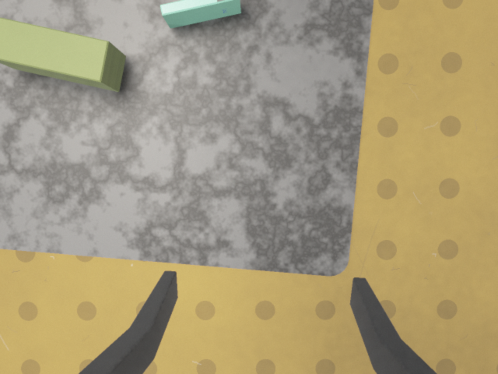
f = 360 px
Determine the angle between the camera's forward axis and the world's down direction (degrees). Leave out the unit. 3
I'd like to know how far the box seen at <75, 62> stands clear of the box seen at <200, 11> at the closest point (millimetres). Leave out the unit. 39
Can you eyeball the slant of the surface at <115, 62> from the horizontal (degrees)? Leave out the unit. 90
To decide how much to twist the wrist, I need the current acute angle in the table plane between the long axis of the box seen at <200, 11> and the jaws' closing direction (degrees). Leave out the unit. 13
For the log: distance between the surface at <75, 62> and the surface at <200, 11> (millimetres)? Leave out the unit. 90
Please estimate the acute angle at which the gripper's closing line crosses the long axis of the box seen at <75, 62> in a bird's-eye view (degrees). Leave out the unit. 11
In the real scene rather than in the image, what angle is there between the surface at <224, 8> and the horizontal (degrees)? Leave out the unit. 90
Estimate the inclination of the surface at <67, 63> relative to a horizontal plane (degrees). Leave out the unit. 0
